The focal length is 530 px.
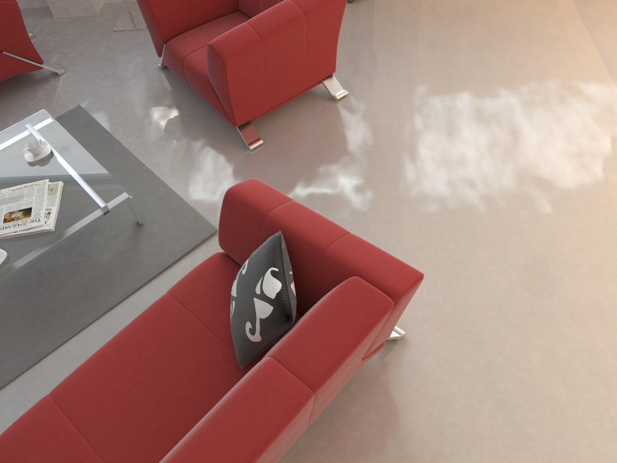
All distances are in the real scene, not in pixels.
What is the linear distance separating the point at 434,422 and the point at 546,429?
453 mm

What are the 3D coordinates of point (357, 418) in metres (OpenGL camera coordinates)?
(0.21, -0.81, -2.30)

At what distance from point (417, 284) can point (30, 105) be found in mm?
3368

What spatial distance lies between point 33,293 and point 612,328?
290 centimetres

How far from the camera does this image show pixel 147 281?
2.84 metres

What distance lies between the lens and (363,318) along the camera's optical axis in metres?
1.77

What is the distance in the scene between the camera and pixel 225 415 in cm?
162

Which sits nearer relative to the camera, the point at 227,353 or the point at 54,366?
the point at 227,353

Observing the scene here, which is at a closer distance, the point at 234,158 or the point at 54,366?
the point at 54,366

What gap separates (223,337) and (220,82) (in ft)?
5.28

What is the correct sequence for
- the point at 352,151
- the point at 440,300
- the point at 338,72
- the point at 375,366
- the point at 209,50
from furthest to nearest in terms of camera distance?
the point at 338,72, the point at 352,151, the point at 209,50, the point at 440,300, the point at 375,366

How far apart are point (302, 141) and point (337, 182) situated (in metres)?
0.44

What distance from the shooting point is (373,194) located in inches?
122

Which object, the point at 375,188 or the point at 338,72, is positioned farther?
the point at 338,72

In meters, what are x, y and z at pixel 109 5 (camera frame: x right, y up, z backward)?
(-1.77, 2.01, -4.76)

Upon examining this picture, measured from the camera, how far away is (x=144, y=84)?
3.97 m

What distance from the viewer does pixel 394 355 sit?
2.46 m

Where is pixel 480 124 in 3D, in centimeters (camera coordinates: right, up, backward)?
(109, 68, -337)

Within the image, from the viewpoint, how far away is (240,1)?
3724mm

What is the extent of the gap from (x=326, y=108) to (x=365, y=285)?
203 cm

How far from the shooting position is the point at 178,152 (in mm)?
3468

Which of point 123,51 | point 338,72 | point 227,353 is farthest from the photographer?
point 123,51

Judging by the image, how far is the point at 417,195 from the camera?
3.05 m
